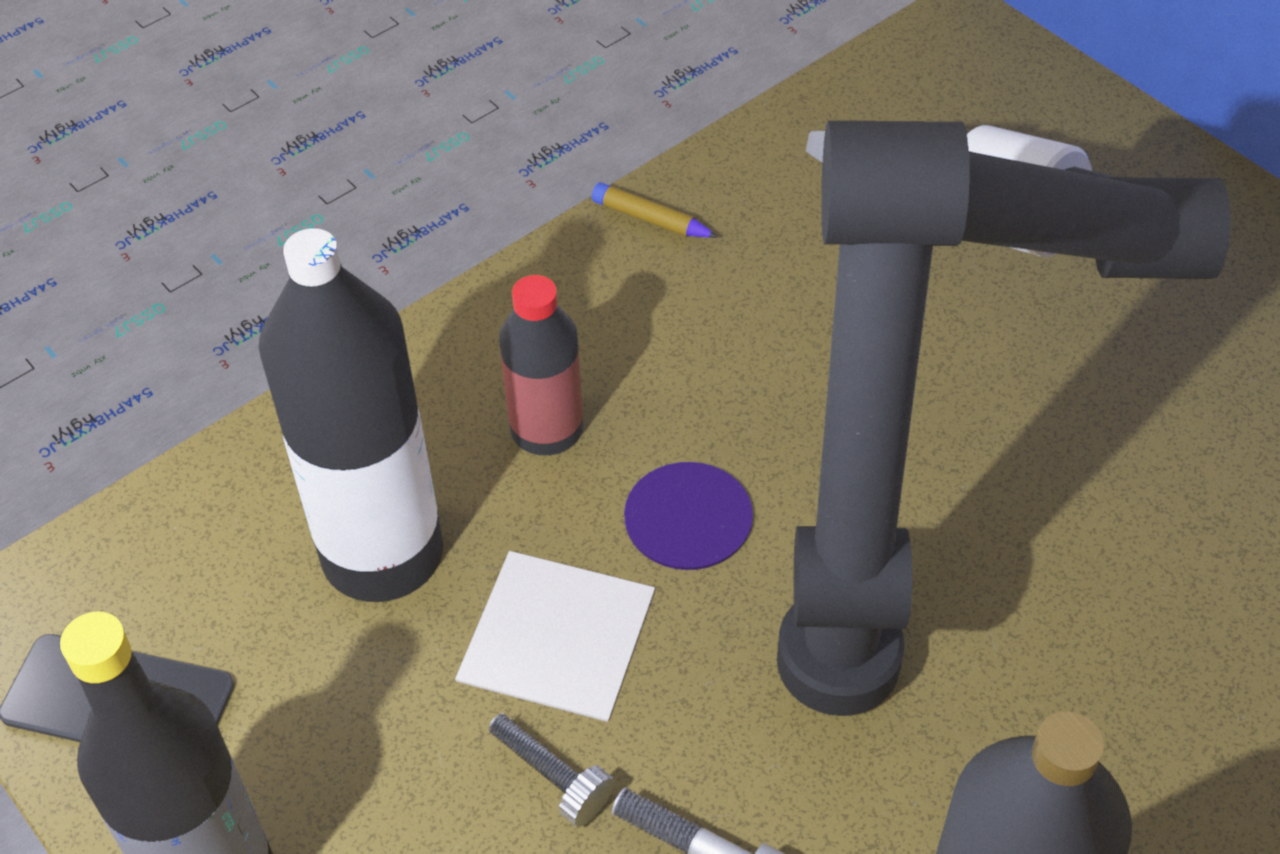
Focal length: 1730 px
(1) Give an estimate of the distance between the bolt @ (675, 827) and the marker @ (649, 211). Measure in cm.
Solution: Straight line: 54.8 cm.
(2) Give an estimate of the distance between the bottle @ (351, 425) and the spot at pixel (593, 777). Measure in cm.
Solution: Straight line: 26.7 cm.
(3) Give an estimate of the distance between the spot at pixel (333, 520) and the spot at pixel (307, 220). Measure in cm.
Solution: Straight line: 122.5 cm.
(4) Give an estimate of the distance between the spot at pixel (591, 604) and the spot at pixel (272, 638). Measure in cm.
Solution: Straight line: 22.1 cm.
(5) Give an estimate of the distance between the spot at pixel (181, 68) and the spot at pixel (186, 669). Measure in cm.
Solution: Straight line: 151.6 cm.
